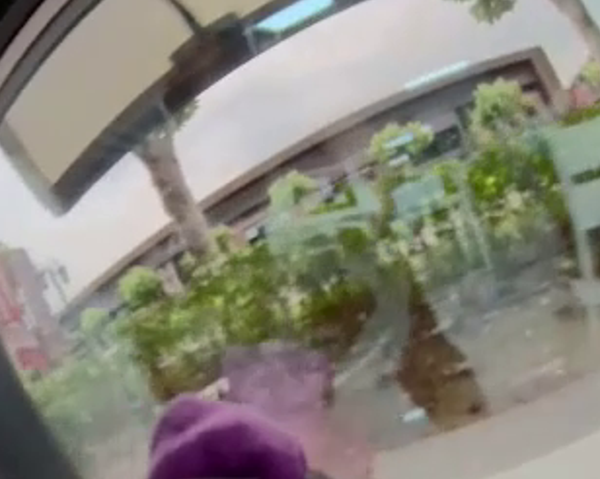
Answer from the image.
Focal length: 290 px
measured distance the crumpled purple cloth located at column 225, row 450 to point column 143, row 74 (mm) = 493
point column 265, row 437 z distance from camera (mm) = 89
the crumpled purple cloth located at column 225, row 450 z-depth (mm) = 85
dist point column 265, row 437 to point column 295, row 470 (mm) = 17
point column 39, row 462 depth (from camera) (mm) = 274
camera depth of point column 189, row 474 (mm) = 80
